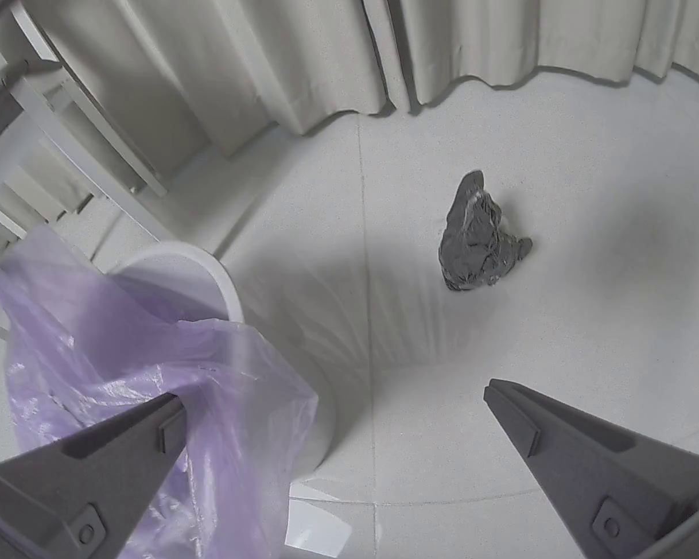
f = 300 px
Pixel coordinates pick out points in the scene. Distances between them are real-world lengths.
distance the spot at pixel 555,340 to the spot at pixel 593,162 - 32 cm.
distance to the spot at pixel 125,247 minus distance to the spot at pixel 395,376 - 29 cm.
the spot at pixel 395,376 to the spot at pixel 159,168 straight line - 78 cm.
the spot at pixel 520,413 observed depth - 8 cm.
farther from lens, the spot at pixel 466,36 or the spot at pixel 159,168 - The spot at pixel 159,168.
distance between the spot at pixel 125,247 and the spot at pixel 466,36 - 94 cm.
